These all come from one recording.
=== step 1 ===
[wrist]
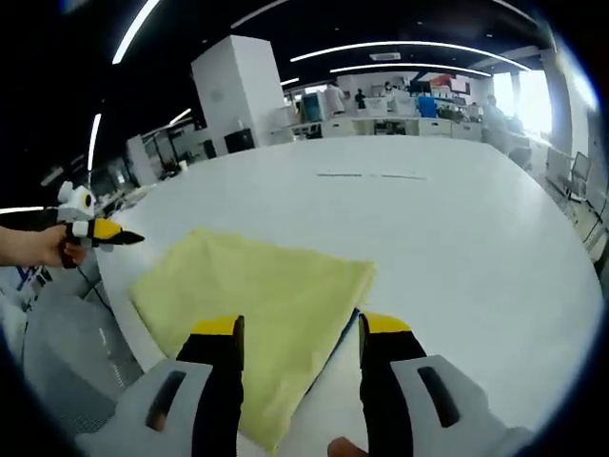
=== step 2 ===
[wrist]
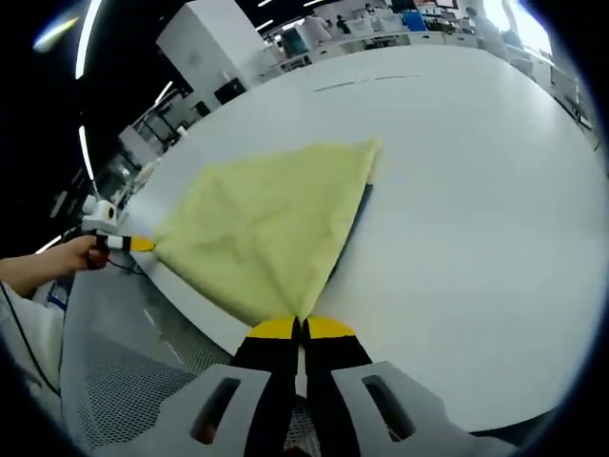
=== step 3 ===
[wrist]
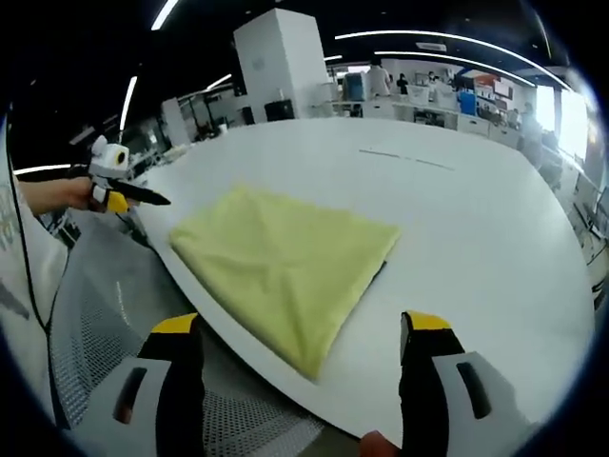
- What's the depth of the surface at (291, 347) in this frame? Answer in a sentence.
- The surface at (291, 347) sits 16.6cm from the camera.
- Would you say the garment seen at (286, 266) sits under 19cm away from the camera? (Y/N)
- N.
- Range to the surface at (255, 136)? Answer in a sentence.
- The camera depth at the surface at (255, 136) is 102.5cm.
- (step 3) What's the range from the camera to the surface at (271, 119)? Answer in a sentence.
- In camera coordinates, the surface at (271, 119) has a depth of 267.1cm.
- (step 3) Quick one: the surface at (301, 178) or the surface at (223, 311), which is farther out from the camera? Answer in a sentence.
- For the surface at (223, 311) versus the surface at (301, 178), the deeper object is the surface at (301, 178).
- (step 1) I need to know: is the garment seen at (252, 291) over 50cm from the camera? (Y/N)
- N.
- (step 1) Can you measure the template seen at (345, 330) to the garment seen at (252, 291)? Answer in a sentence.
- The estimated distance from the garment seen at (252, 291) to the template seen at (345, 330) is 12.1cm.
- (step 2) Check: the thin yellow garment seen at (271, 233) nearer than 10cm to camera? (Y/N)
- N.
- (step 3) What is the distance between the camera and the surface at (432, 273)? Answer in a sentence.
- The camera's distance to the surface at (432, 273) comes out to 20.4cm.
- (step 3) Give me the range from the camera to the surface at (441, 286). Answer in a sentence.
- From where the picture was taken, the surface at (441, 286) is about 18.5cm away.
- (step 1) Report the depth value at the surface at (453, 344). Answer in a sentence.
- The distance from the camera to the surface at (453, 344) is 12.1cm.
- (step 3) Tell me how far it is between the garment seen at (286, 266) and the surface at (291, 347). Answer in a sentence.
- The garment seen at (286, 266) and the surface at (291, 347) sit about 10.5cm from each other.
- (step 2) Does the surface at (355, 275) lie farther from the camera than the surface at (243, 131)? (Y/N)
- N.
